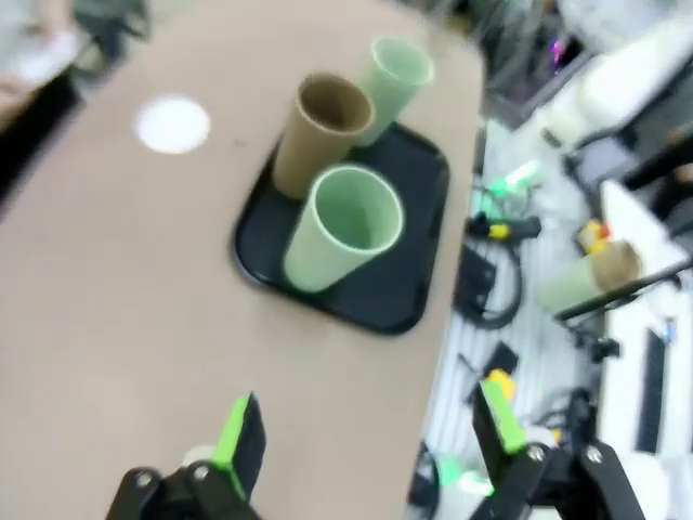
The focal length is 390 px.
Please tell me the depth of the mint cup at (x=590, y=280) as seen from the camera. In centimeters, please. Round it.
66 cm.
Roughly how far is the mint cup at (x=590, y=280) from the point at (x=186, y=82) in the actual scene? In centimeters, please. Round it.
78 cm.
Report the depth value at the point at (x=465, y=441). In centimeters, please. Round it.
63 cm.
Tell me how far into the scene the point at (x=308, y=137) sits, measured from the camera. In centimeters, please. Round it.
38 cm.
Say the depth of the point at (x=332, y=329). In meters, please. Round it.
0.47 m.
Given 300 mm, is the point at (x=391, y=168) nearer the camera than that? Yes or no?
No.
